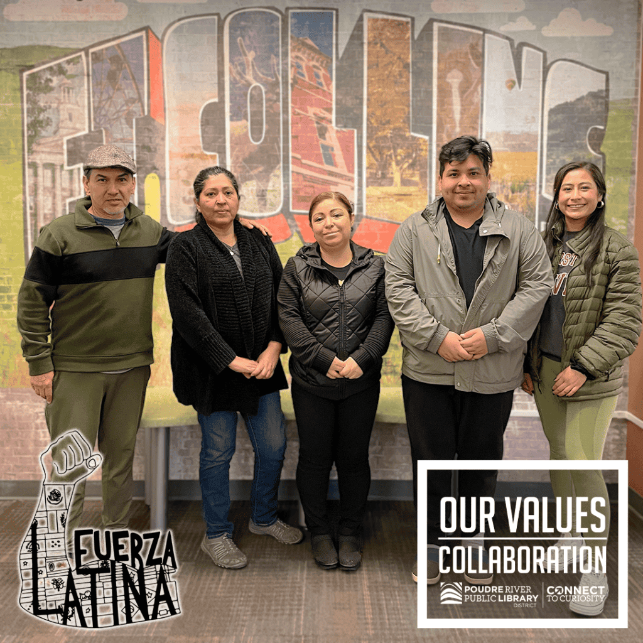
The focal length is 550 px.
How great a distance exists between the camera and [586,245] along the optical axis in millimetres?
2246

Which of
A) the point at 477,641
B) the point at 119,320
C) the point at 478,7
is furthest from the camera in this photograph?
the point at 478,7

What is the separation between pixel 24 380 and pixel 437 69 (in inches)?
122

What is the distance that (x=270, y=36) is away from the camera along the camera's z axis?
3182mm

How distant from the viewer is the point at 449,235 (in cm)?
229

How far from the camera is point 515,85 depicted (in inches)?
125

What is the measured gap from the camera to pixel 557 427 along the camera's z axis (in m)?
2.38

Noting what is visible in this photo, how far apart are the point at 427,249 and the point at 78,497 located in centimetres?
195

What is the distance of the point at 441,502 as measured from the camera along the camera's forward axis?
2.36 meters

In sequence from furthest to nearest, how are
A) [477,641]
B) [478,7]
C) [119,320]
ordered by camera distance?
[478,7] → [119,320] → [477,641]

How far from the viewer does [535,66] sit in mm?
3172

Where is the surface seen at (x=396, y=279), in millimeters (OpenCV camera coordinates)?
(315, -175, 2322)

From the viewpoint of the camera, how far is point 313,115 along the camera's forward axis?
3.23 meters

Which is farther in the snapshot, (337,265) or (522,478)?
(522,478)

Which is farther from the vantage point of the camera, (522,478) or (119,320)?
(522,478)

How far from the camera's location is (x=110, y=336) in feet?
8.16

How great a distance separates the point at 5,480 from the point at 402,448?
2452 mm

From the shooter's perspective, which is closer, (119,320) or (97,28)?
(119,320)

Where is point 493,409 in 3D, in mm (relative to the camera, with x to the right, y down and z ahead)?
(719, 365, 2305)

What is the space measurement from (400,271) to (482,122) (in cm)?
143

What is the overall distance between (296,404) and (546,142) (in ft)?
6.96

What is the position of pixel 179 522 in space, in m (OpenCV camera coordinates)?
(-0.79, 1.12, 3.08)

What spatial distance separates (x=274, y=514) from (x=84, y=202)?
70.5 inches
